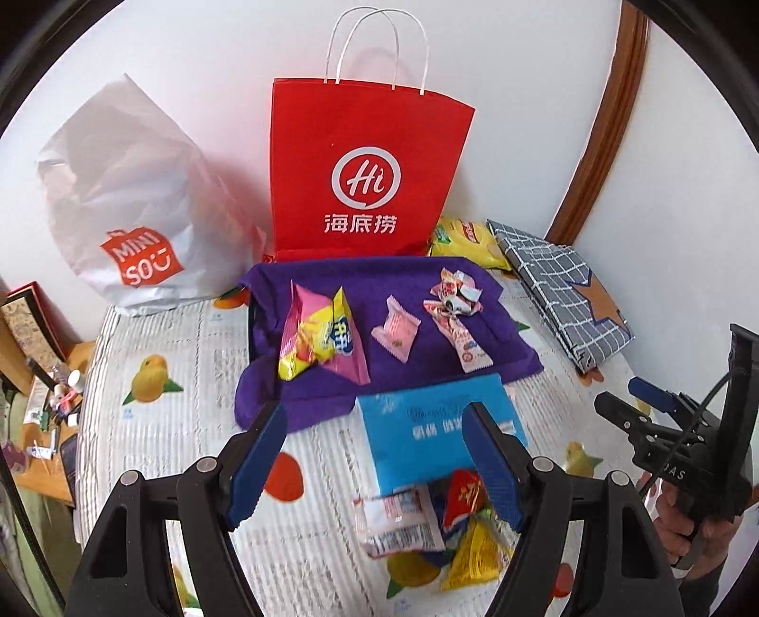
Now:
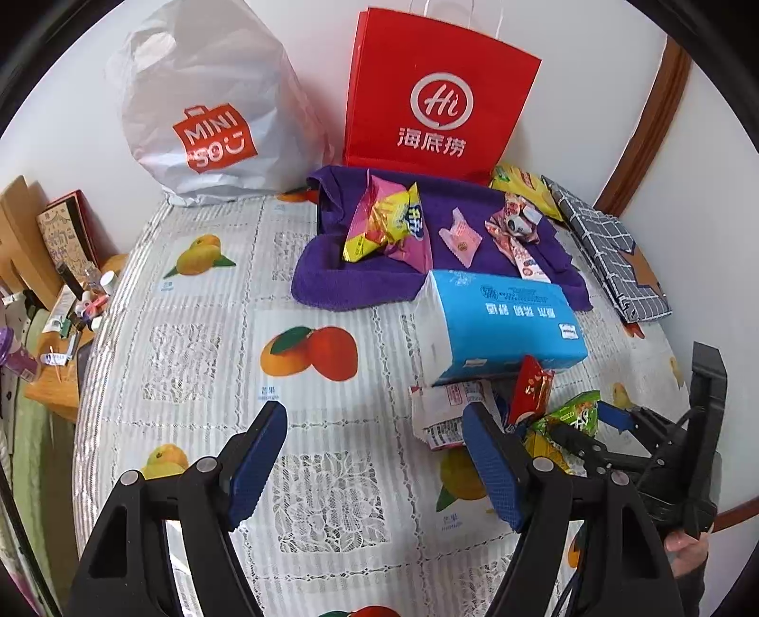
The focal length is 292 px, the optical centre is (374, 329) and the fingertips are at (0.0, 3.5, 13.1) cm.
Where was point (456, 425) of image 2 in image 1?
[394, 534]
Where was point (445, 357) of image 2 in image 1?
[375, 486]
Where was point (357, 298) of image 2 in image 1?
[295, 422]
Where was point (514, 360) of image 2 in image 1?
[445, 475]
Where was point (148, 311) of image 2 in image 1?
[116, 439]
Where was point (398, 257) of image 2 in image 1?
[331, 369]
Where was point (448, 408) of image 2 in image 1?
[386, 521]
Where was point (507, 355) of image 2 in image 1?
[435, 474]
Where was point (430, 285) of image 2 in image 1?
[358, 412]
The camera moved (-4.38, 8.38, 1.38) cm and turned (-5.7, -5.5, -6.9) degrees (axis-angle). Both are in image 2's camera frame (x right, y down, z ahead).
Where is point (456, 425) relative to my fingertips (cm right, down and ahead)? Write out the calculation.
In image 1: (394, 534)
Lens distortion: too large to triangulate
Depth by eye ≈ 20.6 cm
Right of the camera ≈ 6.2 cm
Down from the camera ≈ 7.2 cm
From the fingertips = (right, down, depth) − fingertips = (6.2, 7.2, 20.6) − (0.0, 3.5, 13.1) = (6.2, 3.7, 7.5) cm
Between the fingers? no
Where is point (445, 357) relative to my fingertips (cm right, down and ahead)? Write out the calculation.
In image 1: (375, 486)
Lens distortion: too large to triangulate
Depth by eye ≈ 20.8 cm
Right of the camera = (x − centre x) × depth ÷ focal length = (445 − 374) × 20.8 ÷ 292 = 5.1 cm
Down from the camera = (y − centre y) × depth ÷ focal length = (357 − 329) × 20.8 ÷ 292 = 2.0 cm
From the fingertips = (right, down, depth) − fingertips = (5.1, 2.0, 20.8) − (0.0, 3.5, 13.1) = (5.1, -1.5, 7.7) cm
Between the fingers? no
